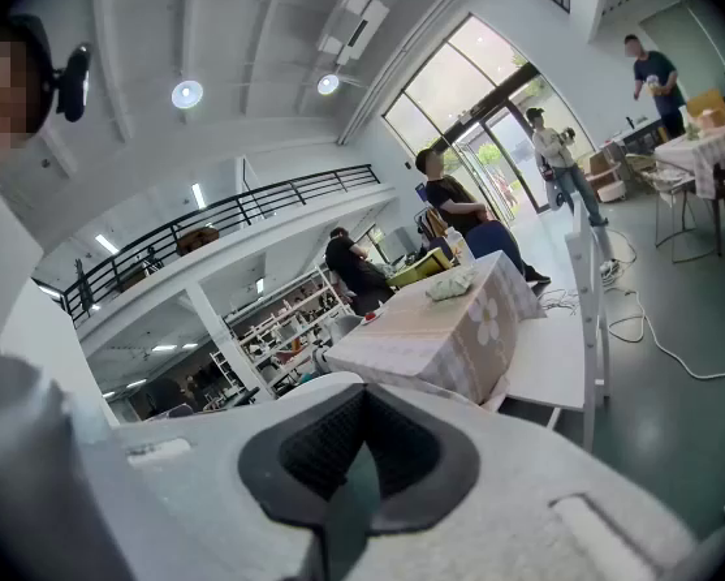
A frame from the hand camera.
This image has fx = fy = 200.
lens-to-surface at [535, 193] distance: 3.05 m
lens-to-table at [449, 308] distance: 0.57 m
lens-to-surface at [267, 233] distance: 3.29 m
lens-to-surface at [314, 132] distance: 4.47 m
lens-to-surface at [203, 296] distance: 2.59 m
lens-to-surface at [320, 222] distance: 3.85 m
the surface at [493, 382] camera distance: 0.50 m
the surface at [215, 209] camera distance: 3.13 m
